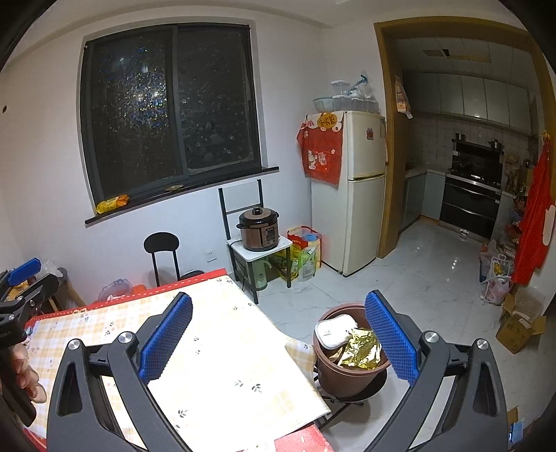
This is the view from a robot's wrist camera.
**Would swinging the camera right bring the black stool at <162, 243> closer to the middle of the image?
a. no b. yes**
a

**If I tell someone standing where the camera is to look right of the brown pressure cooker at <259, 228> to find the black stool at <162, 243>, is that correct advice?
a. yes b. no**
b

